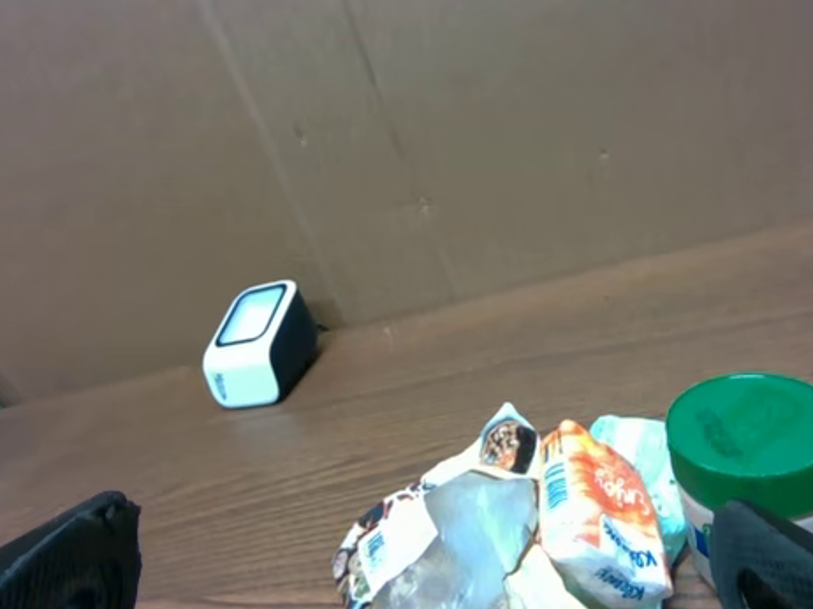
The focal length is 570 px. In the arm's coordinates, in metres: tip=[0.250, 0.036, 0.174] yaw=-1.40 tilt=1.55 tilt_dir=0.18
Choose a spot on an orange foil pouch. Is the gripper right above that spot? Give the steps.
Orange foil pouch: pixel (602, 537)
Going straight down, the gripper lands: below the image
Error right in the image ~ 0.027 m
Error up in the image ~ 0.105 m
Image right, in the arm's axes = (cos(yaw), sin(yaw)) = (cos(-1.40), sin(-1.40)) = (0.170, -0.985)
Image up, in the arm's axes = (-sin(yaw), cos(yaw)) = (0.985, 0.170)
Move = error right * image right + error up * image up = 0.027 * (0.170, -0.985) + 0.105 * (0.985, 0.170) = (0.108, -0.009) m
Goal = tip + move = (0.250, 0.036) + (0.108, -0.009) = (0.358, 0.027) m
Distance to move = sqrt(0.108**2 + (-0.009)**2) = 0.108 m
Lined up (within 0.02 m)? 0.108 >= 0.02, so no
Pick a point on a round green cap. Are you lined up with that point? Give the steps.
Round green cap: pixel (754, 423)
Going straight down, the gripper lands: below the image
Error right in the image ~ 0.100 m
Error up in the image ~ 0.120 m
Image right, in the arm's axes = (cos(yaw), sin(yaw)) = (cos(-1.40), sin(-1.40)) = (0.170, -0.985)
Image up, in the arm's axes = (-sin(yaw), cos(yaw)) = (0.985, 0.170)
Move = error right * image right + error up * image up = 0.100 * (0.170, -0.985) + 0.120 * (0.985, 0.170) = (0.135, -0.078) m
Goal = tip + move = (0.250, 0.036) + (0.135, -0.078) = (0.385, -0.042) m
Distance to move = sqrt(0.135**2 + (-0.078)**2) = 0.156 m
Lined up (within 0.02 m)? 0.156 >= 0.02, so no
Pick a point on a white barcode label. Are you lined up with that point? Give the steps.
White barcode label: pixel (555, 474)
Going straight down, the gripper lands: below the image
Error right in the image ~ 0.015 m
Error up in the image ~ 0.136 m
Image right, in the arm's axes = (cos(yaw), sin(yaw)) = (cos(-1.40), sin(-1.40)) = (0.170, -0.985)
Image up, in the arm's axes = (-sin(yaw), cos(yaw)) = (0.985, 0.170)
Move = error right * image right + error up * image up = 0.015 * (0.170, -0.985) + 0.136 * (0.985, 0.170) = (0.137, 0.008) m
Goal = tip + move = (0.250, 0.036) + (0.137, 0.008) = (0.387, 0.044) m
Distance to move = sqrt(0.137**2 + 0.008**2) = 0.137 m
Lined up (within 0.02 m)? 0.137 >= 0.02, so no
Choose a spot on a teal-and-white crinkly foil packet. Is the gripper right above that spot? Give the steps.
Teal-and-white crinkly foil packet: pixel (632, 437)
Going straight down, the gripper lands: below the image
Error right in the image ~ 0.061 m
Error up in the image ~ 0.187 m
Image right, in the arm's axes = (cos(yaw), sin(yaw)) = (cos(-1.40), sin(-1.40)) = (0.170, -0.985)
Image up, in the arm's axes = (-sin(yaw), cos(yaw)) = (0.985, 0.170)
Move = error right * image right + error up * image up = 0.061 * (0.170, -0.985) + 0.187 * (0.985, 0.170) = (0.195, -0.028) m
Goal = tip + move = (0.250, 0.036) + (0.195, -0.028) = (0.445, 0.008) m
Distance to move = sqrt(0.195**2 + (-0.028)**2) = 0.197 m
Lined up (within 0.02 m)? 0.197 >= 0.02, so no
